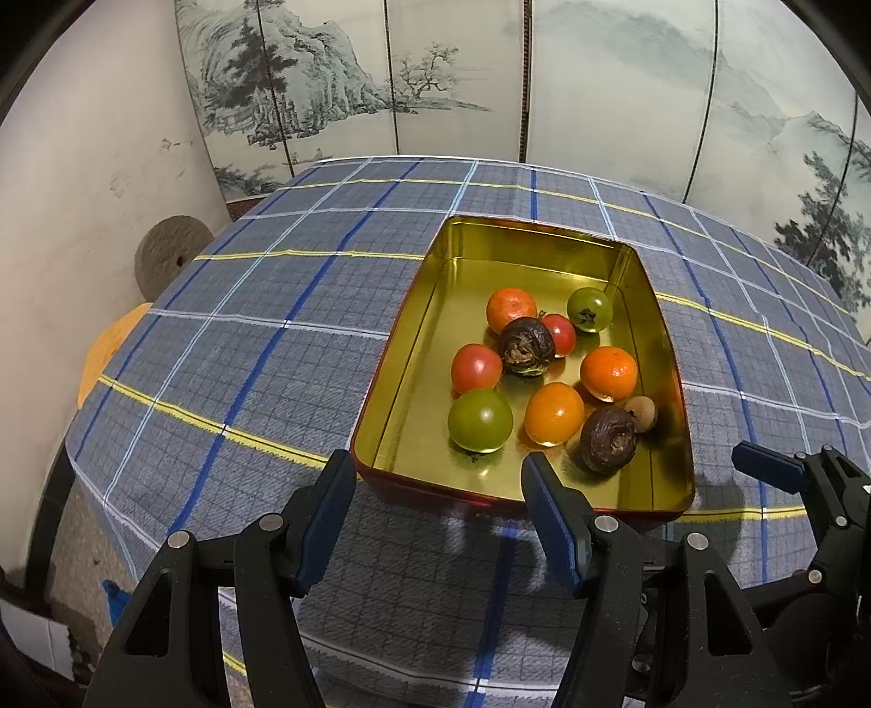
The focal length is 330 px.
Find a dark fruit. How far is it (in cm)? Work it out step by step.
Location: (527, 347)
Edge pixels: (514, 320), (538, 375)
Size in the image = sqrt((538 - 514)^2 + (375 - 320)^2) = 60 px
Physical size: about 3.9 cm
Depth = focal length * physical size / size in the image = 330 * 3.9 / 60 = 21.4 cm
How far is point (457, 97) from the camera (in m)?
0.73
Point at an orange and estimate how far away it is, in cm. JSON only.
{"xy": [609, 372], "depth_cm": 19.2}
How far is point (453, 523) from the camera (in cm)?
17.1
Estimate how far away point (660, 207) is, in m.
0.42
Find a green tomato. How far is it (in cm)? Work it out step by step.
Location: (479, 419)
Edge pixels: (447, 420), (513, 420)
Size in the image = 513 - 447 = 66 px
Physical size: about 3.6 cm
Depth = focal length * physical size / size in the image = 330 * 3.6 / 66 = 18.0 cm
